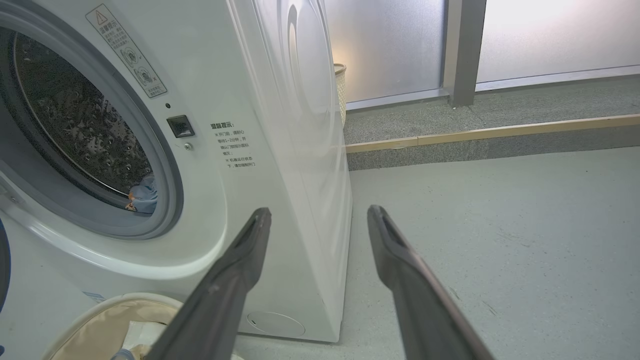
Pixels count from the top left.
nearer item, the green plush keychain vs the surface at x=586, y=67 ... can't see any green plush keychain
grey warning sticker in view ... yes
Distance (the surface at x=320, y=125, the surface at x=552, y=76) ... 1212mm
